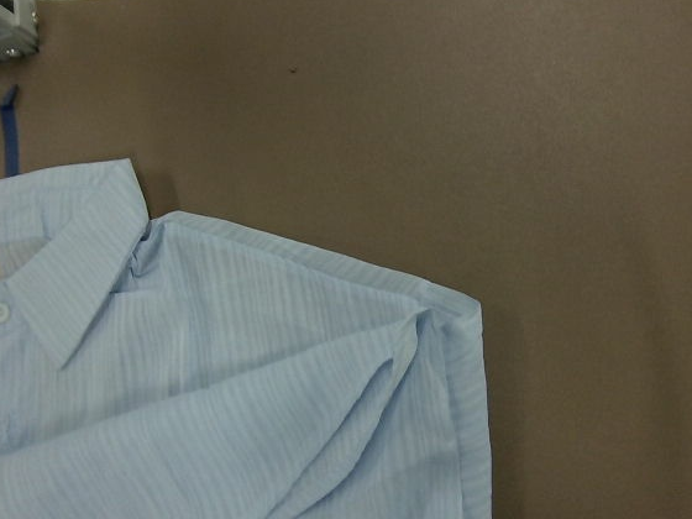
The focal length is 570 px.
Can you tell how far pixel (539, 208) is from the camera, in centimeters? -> 27.8
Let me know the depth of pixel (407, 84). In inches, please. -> 11.9
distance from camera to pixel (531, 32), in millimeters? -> 291
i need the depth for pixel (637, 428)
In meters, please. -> 0.255
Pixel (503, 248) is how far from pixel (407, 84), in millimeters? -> 101
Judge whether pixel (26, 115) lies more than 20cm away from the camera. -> yep
